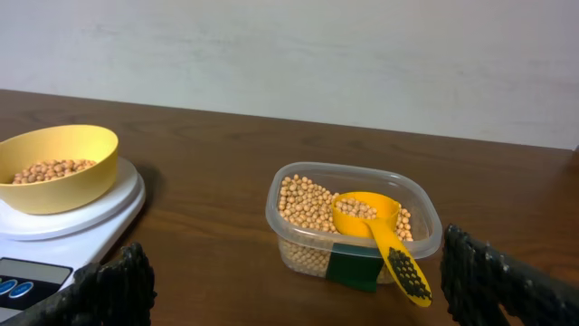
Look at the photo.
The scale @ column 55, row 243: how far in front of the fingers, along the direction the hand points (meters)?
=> about 0.143 meters
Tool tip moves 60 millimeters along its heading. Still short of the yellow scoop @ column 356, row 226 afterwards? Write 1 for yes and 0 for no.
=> 1
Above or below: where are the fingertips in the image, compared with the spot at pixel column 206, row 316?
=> above
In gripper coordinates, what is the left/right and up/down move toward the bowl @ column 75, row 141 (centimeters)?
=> left by 25.1 centimeters, down by 5.0 centimeters
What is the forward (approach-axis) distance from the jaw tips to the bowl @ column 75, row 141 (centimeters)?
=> about 24.8 centimeters
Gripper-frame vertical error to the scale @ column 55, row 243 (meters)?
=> down by 0.112 meters
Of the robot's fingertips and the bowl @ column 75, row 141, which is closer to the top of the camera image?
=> the bowl @ column 75, row 141
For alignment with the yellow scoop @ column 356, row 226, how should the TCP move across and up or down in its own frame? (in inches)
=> right by 2.5 inches, down by 3.6 inches
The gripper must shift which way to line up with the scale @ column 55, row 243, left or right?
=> left
